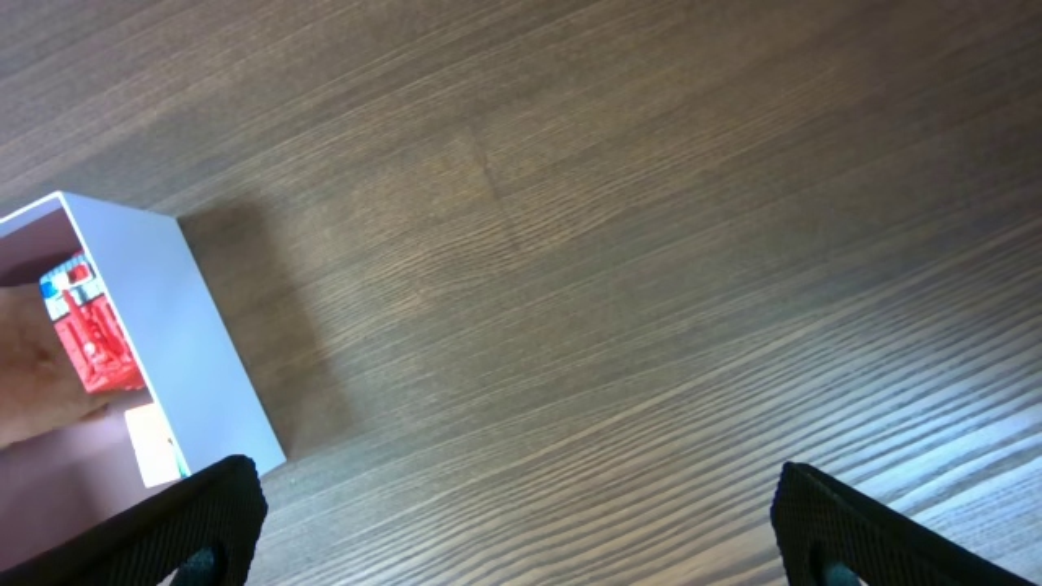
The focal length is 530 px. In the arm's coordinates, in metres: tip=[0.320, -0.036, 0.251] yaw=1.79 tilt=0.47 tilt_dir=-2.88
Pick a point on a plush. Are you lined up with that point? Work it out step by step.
Plush: pixel (44, 399)
Spot straight below the gripper: (527, 357)
Error right in the image ≈ -0.287 m
Error up in the image ≈ -0.022 m
Image right, in the arm's axes = (cos(yaw), sin(yaw)) = (cos(1.79), sin(1.79)) = (-0.217, 0.976)
Image up, in the arm's axes = (-sin(yaw), cos(yaw)) = (-0.976, -0.217)
Move = error right · image right + error up · image up = -0.287 · (-0.217, 0.976) + (-0.022) · (-0.976, -0.217) = (0.084, -0.275) m
Target = tip + move = (0.320, -0.036) + (0.084, -0.275) = (0.404, -0.311) m
Length of the move = √(0.084² + (-0.275)²) = 0.288 m
Lined up (within 0.02 m)? 0.288 ≥ 0.02, so no
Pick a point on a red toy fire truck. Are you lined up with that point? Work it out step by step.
Red toy fire truck: pixel (95, 344)
Spot straight below the gripper: (527, 357)
Error right in the image ≈ -0.250 m
Error up in the image ≈ 0.011 m
Image right, in the arm's axes = (cos(yaw), sin(yaw)) = (cos(1.79), sin(1.79)) = (-0.217, 0.976)
Image up, in the arm's axes = (-sin(yaw), cos(yaw)) = (-0.976, -0.217)
Move = error right · image right + error up · image up = -0.250 · (-0.217, 0.976) + 0.011 · (-0.976, -0.217) = (0.044, -0.246) m
Target = tip + move = (0.320, -0.036) + (0.044, -0.246) = (0.364, -0.282) m
Length of the move = √(0.044² + (-0.246)²) = 0.250 m
Lined up (within 0.02 m)? 0.250 ≥ 0.02, so no
